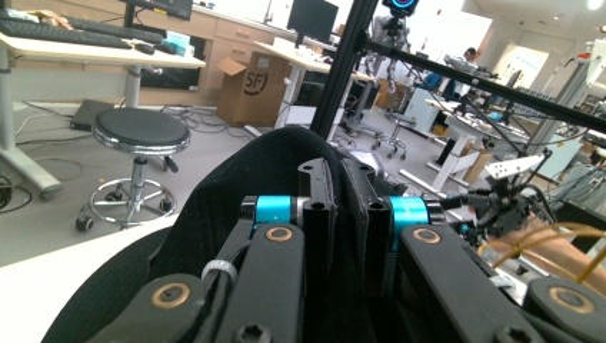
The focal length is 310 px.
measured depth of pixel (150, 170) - 5.7 feet
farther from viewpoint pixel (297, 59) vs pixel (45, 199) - pixel (297, 59)
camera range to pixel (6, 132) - 4.6 feet
